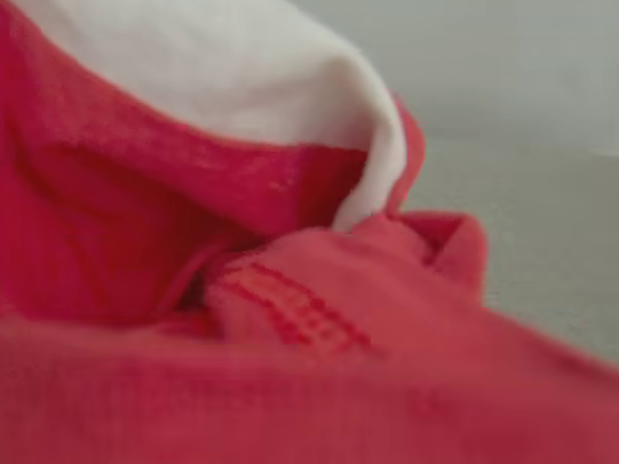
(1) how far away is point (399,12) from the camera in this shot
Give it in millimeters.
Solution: 516mm
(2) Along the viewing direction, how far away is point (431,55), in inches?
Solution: 22.4in
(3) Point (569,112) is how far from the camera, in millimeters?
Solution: 717mm
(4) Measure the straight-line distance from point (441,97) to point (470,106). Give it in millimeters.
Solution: 43mm
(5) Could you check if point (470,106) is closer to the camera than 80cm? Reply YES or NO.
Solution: YES
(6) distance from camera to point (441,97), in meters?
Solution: 0.609m
